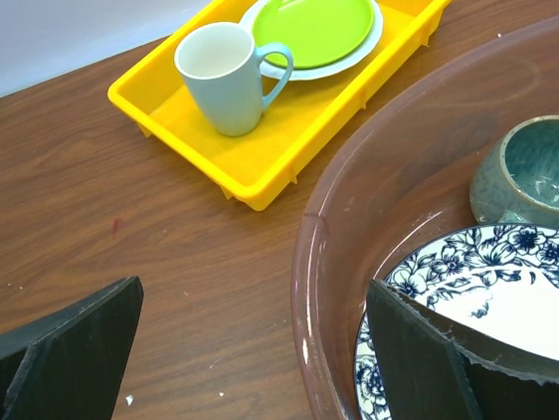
nearest to cam (the surface at (157, 253)|the surface at (75, 8)): The surface at (157, 253).
nearer to lens (the surface at (23, 152) / the surface at (157, 275)): The surface at (157, 275).
camera-to-surface at (6, 308) distance: 0.412 m.
distance camera to the surface at (256, 233): 0.410 m.
depth at the surface at (122, 350): 0.127 m.
the surface at (157, 253) to the surface at (23, 152) straight line: 0.268 m.
